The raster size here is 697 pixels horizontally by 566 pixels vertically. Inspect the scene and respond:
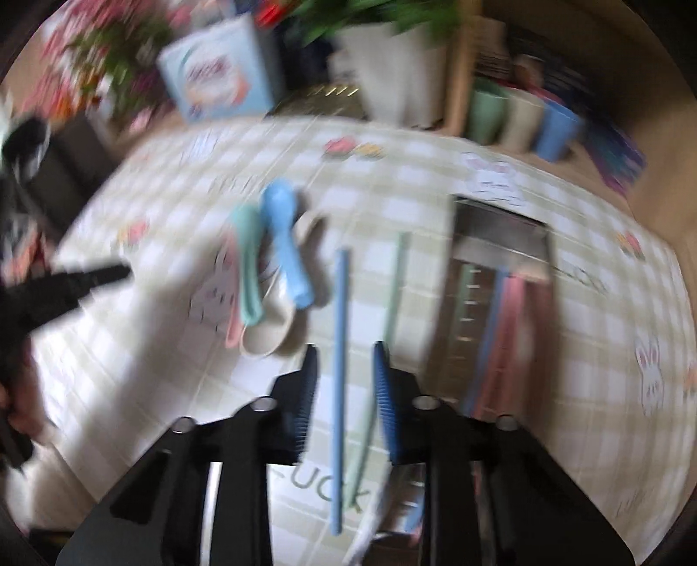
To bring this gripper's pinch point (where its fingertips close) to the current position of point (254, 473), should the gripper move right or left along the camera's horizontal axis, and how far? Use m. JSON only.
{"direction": "left", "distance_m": 0.022}

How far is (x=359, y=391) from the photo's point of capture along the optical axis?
0.177m

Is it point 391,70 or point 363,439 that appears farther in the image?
point 391,70

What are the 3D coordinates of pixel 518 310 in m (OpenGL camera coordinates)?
(0.144, -0.018, -0.189)

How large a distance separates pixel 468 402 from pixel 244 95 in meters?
0.627

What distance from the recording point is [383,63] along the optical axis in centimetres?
26.0

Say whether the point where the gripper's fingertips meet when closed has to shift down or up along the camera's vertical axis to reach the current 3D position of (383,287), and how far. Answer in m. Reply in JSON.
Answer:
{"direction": "up", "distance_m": 0.038}

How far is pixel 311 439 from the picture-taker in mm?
162

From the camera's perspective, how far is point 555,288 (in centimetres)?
19.9

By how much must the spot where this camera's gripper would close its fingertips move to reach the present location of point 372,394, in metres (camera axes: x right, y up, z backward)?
(0.018, -0.036, -0.046)

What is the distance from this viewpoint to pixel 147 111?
645 mm

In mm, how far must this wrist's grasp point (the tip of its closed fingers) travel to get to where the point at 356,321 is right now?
74

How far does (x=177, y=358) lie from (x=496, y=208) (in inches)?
11.97

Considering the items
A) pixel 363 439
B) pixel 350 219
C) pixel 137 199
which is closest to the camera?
pixel 363 439

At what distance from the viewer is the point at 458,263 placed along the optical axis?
218mm

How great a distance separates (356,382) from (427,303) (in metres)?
0.082

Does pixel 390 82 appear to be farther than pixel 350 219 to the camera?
Yes

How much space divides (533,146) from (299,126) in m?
0.404

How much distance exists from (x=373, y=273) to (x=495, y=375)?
12.7 centimetres

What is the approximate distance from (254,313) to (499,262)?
0.212 meters

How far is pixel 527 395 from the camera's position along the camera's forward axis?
0.159 meters

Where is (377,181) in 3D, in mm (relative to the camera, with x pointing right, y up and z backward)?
(36, 118, -277)

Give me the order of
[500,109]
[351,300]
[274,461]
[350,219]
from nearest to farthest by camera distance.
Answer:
1. [274,461]
2. [351,300]
3. [350,219]
4. [500,109]

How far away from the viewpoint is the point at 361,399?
6.84 inches

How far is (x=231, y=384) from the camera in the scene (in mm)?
185

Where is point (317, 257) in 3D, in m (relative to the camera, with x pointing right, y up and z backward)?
(-0.023, 0.028, -0.234)
